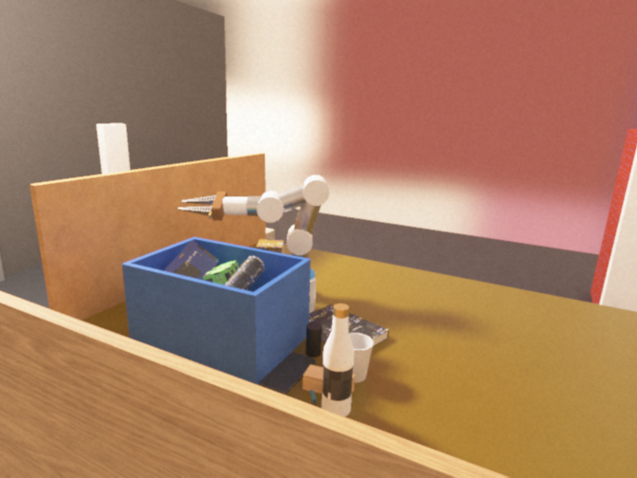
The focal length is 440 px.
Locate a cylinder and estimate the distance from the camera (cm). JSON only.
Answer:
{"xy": [314, 340], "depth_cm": 107.8}

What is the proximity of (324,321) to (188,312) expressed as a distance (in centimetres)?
39.1

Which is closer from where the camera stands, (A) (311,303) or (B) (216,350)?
(B) (216,350)

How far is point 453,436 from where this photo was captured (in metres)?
0.842

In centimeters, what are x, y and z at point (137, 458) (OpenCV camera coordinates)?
(-21.7, 26.3, 52.5)

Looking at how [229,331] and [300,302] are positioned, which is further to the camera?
[300,302]

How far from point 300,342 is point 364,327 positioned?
17.9cm

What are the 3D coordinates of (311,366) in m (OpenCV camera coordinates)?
(-0.016, 0.288, 0.989)

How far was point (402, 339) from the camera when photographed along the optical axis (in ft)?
3.912

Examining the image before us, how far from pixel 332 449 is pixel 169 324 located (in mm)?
757

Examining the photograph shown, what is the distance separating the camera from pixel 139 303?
1.067 m

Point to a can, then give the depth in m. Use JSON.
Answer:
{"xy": [246, 274], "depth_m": 1.079}

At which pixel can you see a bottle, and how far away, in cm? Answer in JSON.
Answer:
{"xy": [338, 365], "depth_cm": 84.8}

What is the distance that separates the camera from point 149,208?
1.389m

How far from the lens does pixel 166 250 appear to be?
117.1 cm

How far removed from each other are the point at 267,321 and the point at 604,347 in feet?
3.002

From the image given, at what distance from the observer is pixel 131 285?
3.491 feet

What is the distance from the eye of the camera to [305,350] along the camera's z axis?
1106mm

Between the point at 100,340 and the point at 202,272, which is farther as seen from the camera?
the point at 202,272

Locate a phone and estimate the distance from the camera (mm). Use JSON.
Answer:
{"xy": [287, 373], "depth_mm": 1011}

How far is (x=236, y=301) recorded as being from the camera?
0.933 meters
